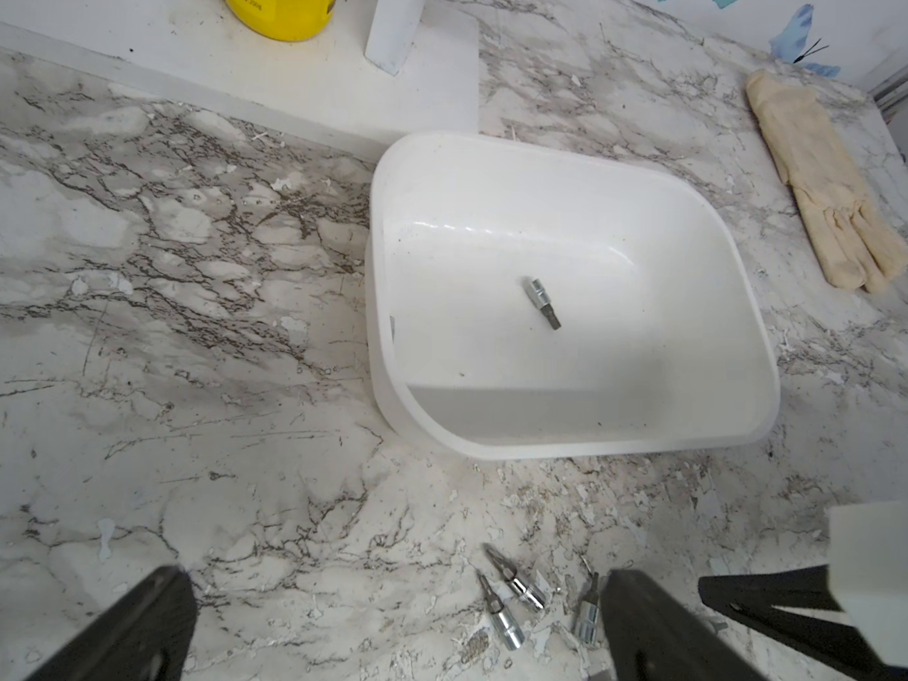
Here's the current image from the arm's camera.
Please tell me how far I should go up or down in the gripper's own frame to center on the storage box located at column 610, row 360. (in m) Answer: 0.060 m down
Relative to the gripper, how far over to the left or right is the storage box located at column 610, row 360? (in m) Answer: 0.148 m to the right
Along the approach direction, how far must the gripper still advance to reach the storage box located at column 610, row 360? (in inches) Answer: 7.9 in
